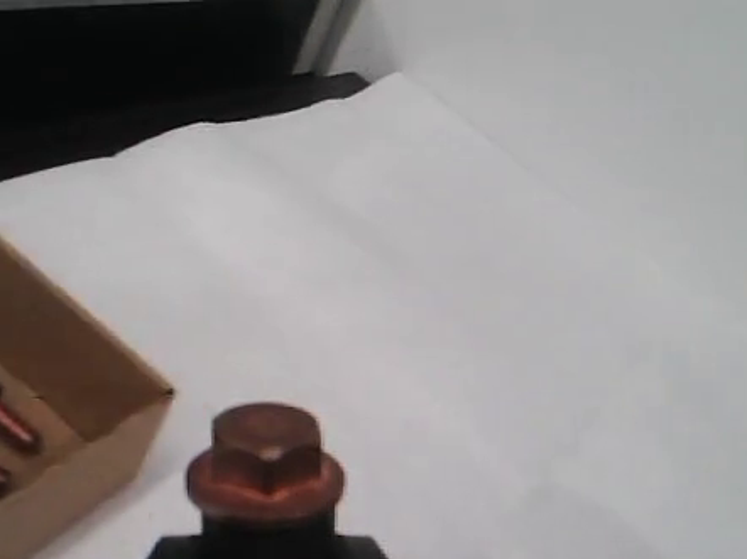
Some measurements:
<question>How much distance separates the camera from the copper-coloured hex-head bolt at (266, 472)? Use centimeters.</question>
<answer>Close to 9.9 centimeters.</answer>
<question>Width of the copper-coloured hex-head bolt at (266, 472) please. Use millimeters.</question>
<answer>Probably around 19 millimeters.</answer>
